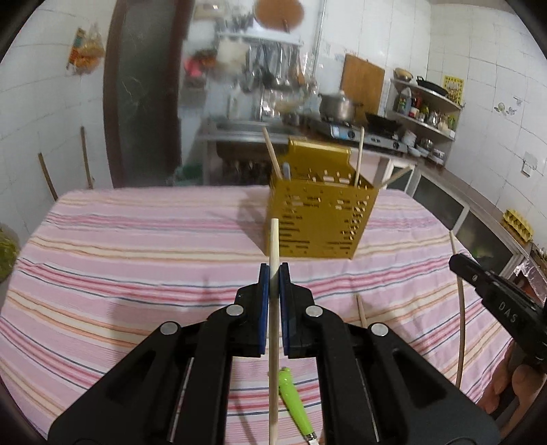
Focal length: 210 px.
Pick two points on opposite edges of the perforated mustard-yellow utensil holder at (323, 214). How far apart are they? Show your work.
Actual size ≈ 18.5 cm
Edges: (315, 257), (329, 143)
Size in the image = √((329 - 315)² + (257 - 143)²) = 115 px
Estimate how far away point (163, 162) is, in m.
1.469
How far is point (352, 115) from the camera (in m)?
1.179
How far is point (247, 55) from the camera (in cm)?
108.7
